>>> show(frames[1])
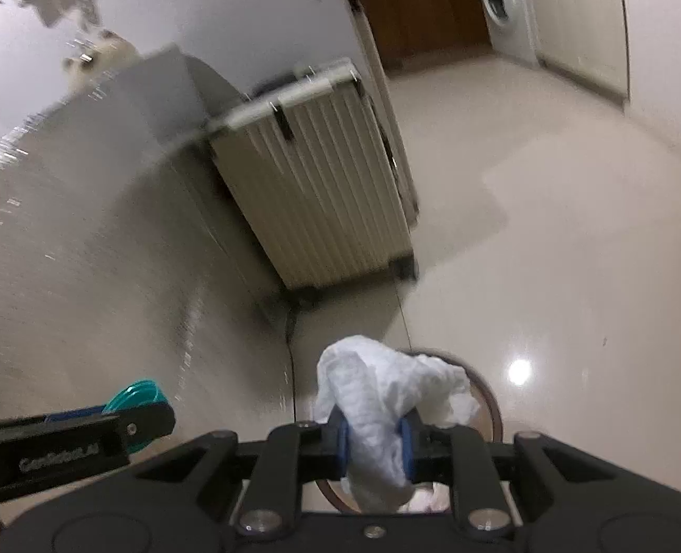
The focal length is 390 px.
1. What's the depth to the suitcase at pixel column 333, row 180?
815 millimetres.
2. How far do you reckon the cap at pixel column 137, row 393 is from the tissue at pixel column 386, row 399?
162 millimetres.
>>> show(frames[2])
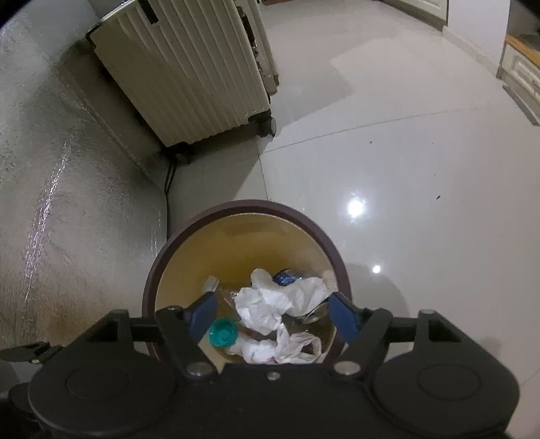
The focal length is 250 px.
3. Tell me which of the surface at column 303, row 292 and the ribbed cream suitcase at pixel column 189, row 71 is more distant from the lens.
The ribbed cream suitcase at pixel column 189, row 71.
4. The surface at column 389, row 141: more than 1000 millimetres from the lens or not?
No.
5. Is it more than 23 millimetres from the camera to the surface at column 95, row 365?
Yes.
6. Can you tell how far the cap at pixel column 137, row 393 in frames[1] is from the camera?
201 millimetres.
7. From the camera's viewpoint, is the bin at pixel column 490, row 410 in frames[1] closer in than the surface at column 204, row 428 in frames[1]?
Yes.
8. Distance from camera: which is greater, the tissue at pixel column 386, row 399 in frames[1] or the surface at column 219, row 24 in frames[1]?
The surface at column 219, row 24 in frames[1].
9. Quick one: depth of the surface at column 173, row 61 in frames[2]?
456 millimetres.
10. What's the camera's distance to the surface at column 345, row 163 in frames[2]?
612 millimetres.
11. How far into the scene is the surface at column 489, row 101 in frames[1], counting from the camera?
1723 millimetres.
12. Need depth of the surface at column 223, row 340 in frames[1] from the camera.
634 millimetres.
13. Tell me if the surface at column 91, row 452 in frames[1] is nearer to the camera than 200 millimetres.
Yes.
